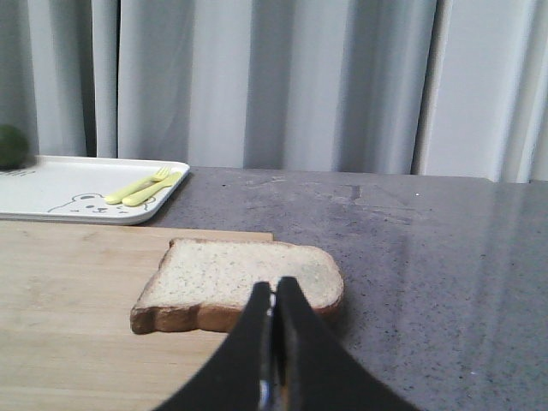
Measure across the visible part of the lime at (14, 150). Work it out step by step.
Physical size: about 6.3 cm
Edges: (14, 127), (14, 168)
Size in the image = 168 - 127 = 41 px
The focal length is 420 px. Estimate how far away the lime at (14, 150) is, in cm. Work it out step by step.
Depth = focal length * physical size / size in the image = 420 * 6.3 / 41 = 64.5 cm
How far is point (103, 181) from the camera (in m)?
0.621
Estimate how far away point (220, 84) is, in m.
0.735
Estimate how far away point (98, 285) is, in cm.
31.8
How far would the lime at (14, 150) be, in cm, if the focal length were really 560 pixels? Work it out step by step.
Depth = focal length * physical size / size in the image = 560 * 6.3 / 41 = 86.0 cm
